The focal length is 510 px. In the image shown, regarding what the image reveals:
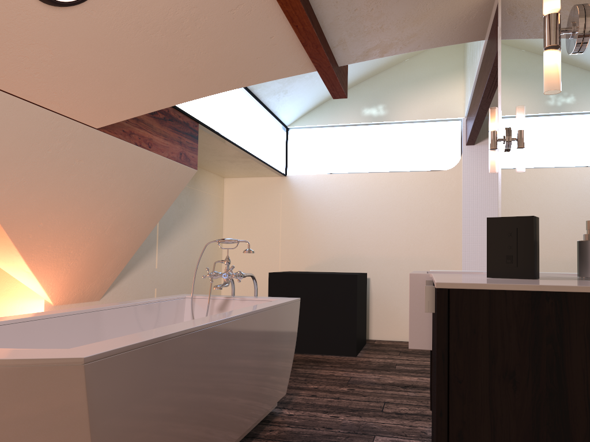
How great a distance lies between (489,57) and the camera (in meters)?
3.56

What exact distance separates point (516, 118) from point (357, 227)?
3.66m

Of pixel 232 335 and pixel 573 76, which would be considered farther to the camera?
pixel 232 335

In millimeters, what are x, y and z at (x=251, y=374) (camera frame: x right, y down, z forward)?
(-201, 615, 2360)

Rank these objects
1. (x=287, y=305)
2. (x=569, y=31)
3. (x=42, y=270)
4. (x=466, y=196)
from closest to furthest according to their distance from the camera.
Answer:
(x=569, y=31) < (x=287, y=305) < (x=42, y=270) < (x=466, y=196)

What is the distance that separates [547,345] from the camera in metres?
0.94

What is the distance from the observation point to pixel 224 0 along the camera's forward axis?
2.21 meters

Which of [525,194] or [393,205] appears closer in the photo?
[525,194]

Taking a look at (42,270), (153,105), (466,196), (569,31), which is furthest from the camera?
(466,196)

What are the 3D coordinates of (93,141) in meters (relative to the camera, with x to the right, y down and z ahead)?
(-1.06, -0.52, 2.69)

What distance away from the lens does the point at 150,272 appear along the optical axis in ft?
15.4

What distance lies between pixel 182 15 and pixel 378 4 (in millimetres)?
1126

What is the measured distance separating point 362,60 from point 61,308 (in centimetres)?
265

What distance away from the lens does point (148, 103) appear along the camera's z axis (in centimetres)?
267

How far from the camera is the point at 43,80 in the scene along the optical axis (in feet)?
6.99

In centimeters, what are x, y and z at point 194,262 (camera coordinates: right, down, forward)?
(-110, 23, 557)

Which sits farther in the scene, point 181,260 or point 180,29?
point 181,260

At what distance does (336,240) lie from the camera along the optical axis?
5973 mm

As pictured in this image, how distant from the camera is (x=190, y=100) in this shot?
2.85 metres

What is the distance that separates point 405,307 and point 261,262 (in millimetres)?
1777

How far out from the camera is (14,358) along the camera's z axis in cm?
116

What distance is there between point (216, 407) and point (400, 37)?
8.11 ft

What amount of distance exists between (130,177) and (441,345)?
103 inches
